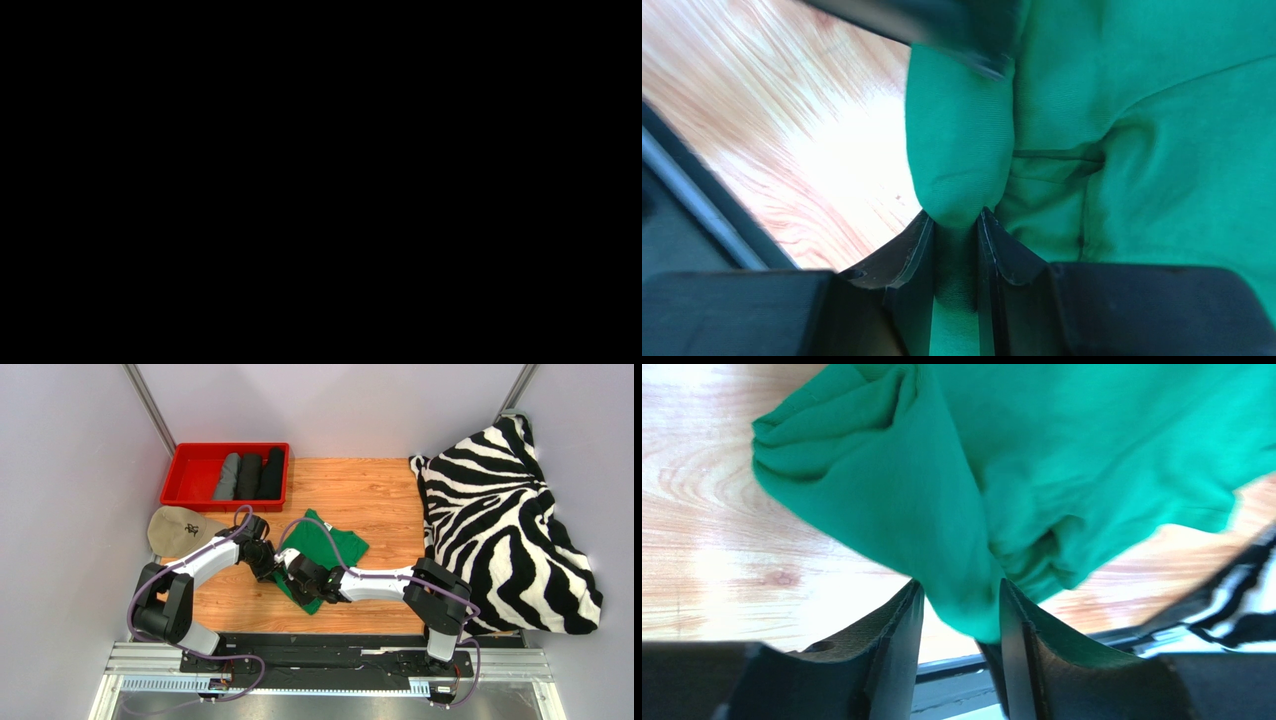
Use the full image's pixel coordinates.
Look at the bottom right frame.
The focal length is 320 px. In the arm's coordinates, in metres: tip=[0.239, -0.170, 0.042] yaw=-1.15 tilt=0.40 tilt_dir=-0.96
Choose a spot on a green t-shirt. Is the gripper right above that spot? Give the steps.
Green t-shirt: pixel (939, 498)
Where the gripper would land: (951, 565)
Offset right in the image: about -0.001 m
Offset up in the image: about 0.034 m
Image right, in the arm's axes = (cos(yaw), sin(yaw)) = (cos(-1.15), sin(-1.15)) = (0.408, -0.913)
Image up, in the arm's axes = (-sin(yaw), cos(yaw)) = (0.913, 0.408)
Move = offset right * image right + offset up * image up = -0.001 * (0.408, -0.913) + 0.034 * (0.913, 0.408) = (0.031, 0.015) m
Goal = tip + move = (0.239, -0.170) + (0.031, 0.015) = (0.270, -0.155) m
Length of the move = sqrt(0.031^2 + 0.015^2) = 0.034 m
Lined up (within 0.02 m)? 0.034 >= 0.02, so no
